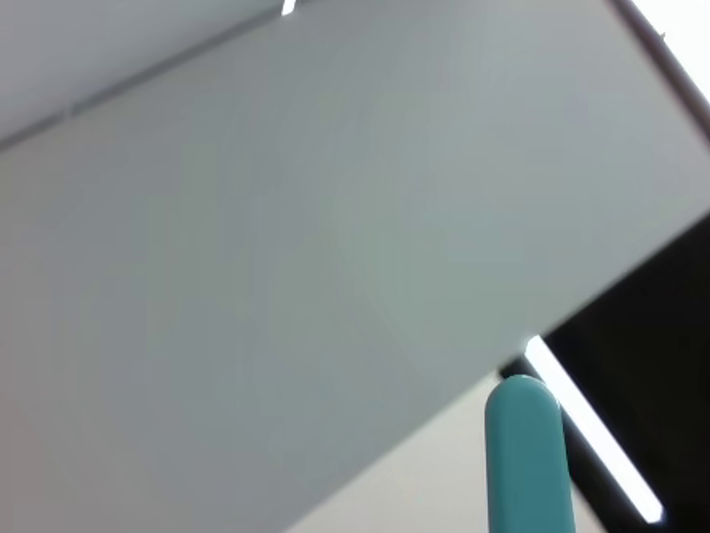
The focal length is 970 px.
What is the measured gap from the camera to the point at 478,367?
33.74 inches

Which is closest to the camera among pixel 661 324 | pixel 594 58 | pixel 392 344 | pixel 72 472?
pixel 72 472

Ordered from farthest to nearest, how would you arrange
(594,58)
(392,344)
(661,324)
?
(661,324)
(594,58)
(392,344)

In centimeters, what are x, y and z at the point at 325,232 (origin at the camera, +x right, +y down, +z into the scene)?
(-2.7, -3.0, 87.3)

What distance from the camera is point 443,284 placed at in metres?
0.89

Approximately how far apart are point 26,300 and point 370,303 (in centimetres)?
29.3

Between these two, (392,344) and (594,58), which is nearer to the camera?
(392,344)

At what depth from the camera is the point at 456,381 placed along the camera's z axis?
2.787ft

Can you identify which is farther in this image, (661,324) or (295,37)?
(661,324)

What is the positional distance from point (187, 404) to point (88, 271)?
0.458 ft

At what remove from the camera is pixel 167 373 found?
0.81 m

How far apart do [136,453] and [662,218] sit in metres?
0.52

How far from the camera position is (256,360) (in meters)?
0.83

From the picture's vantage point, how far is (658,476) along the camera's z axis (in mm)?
3720

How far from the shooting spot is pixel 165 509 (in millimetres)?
773

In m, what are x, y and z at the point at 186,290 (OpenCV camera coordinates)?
(-0.145, 0.021, 0.828)

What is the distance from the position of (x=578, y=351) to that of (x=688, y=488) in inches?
24.88

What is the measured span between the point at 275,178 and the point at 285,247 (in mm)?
64

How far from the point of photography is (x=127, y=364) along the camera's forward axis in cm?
79.8

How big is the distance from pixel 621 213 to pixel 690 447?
285.1 centimetres

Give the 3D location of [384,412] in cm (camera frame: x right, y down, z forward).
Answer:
(2.5, 12.5, 83.7)

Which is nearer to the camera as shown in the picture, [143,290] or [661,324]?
[143,290]

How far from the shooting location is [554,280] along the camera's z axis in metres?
0.91
